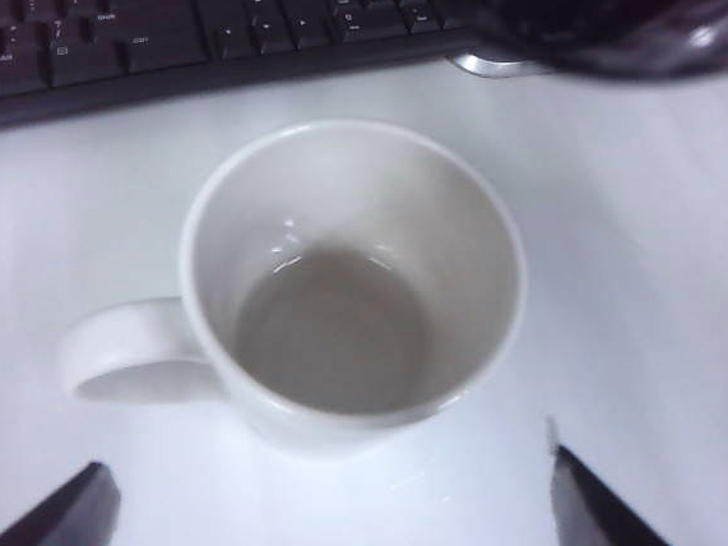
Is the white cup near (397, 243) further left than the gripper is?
No
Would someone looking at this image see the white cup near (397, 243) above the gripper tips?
Yes
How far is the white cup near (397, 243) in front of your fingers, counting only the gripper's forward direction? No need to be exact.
Around 11 centimeters
